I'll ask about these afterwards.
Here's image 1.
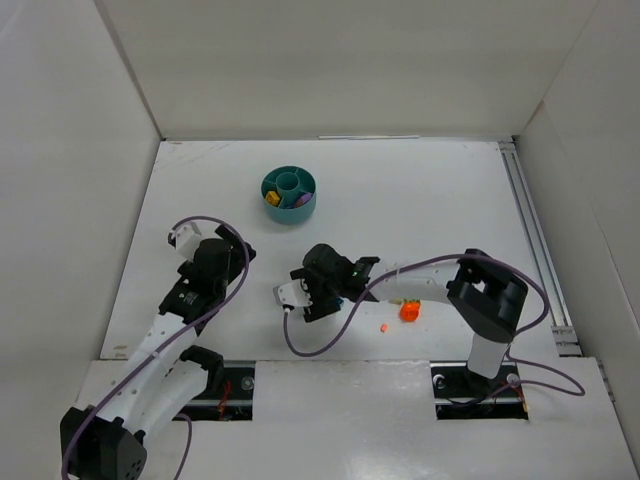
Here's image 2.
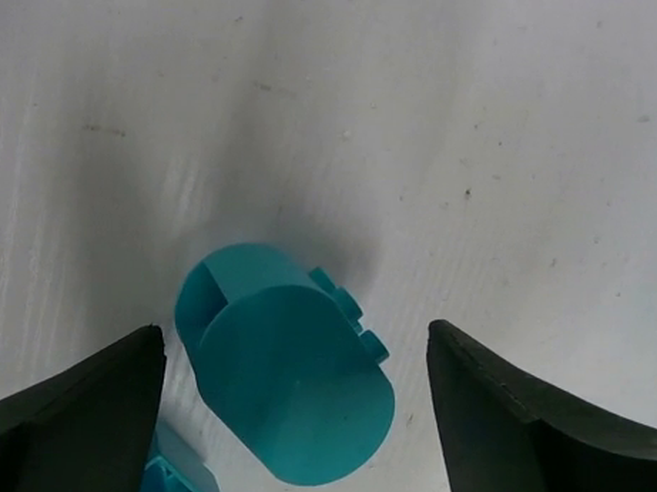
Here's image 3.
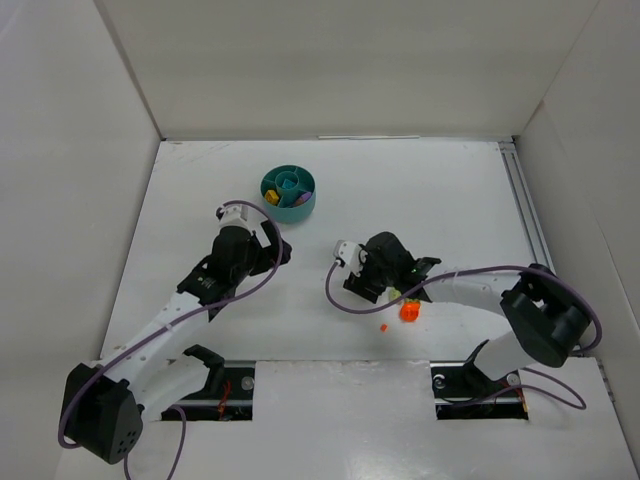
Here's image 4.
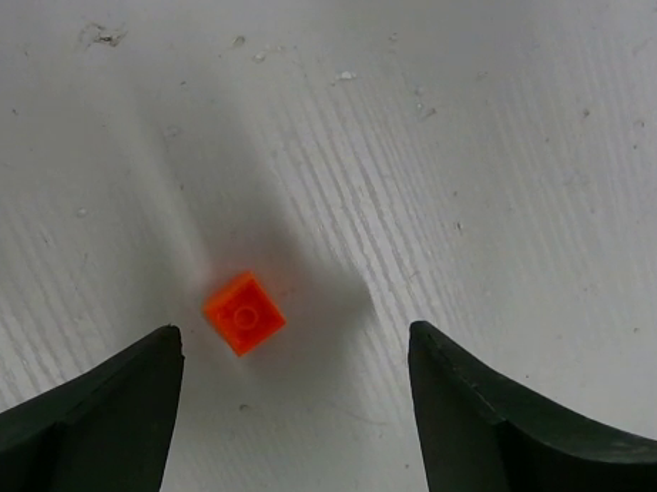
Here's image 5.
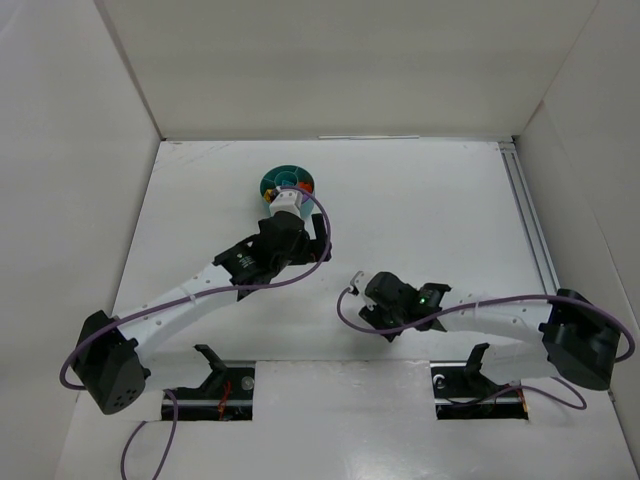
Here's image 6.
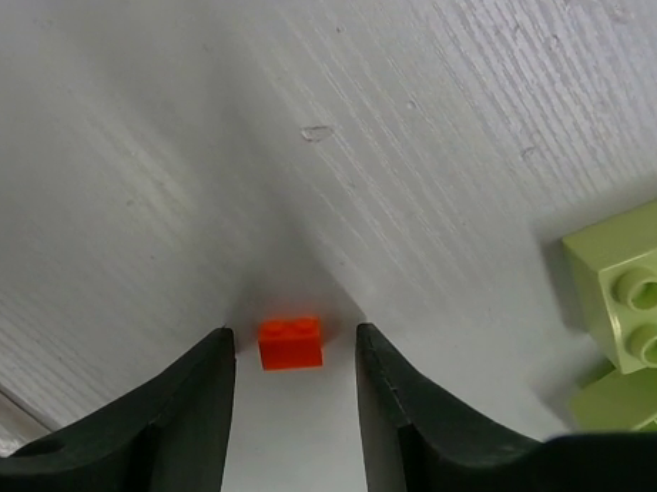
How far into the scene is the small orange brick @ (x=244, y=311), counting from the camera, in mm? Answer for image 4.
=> 151
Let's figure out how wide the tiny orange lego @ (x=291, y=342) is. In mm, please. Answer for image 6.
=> 17
